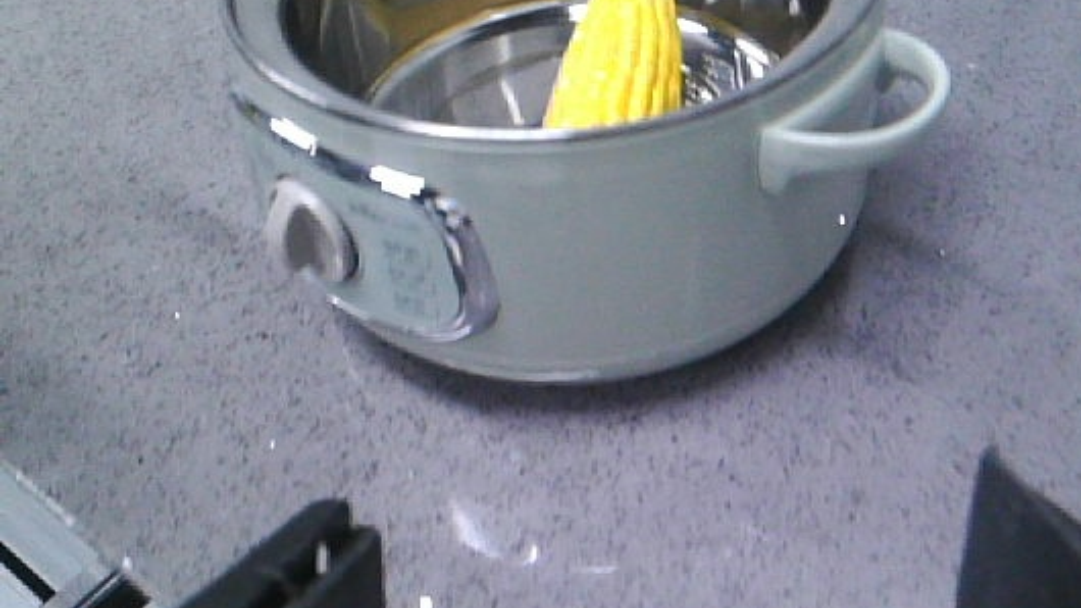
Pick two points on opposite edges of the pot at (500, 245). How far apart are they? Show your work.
Actual size ≈ 23.0 cm
Opposite edges: (235, 102), (943, 102)
Size in the image = 943 - 235 = 708 px
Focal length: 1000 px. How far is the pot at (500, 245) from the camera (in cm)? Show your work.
Distance from the camera = focal length * actual size / size in the image = 1000 * 23.0 / 708 = 32.5 cm
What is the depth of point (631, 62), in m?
0.38
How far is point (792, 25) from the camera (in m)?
0.42
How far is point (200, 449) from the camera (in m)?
0.38
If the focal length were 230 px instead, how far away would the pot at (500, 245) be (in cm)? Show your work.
Distance from the camera = focal length * actual size / size in the image = 230 * 23.0 / 708 = 7.5 cm
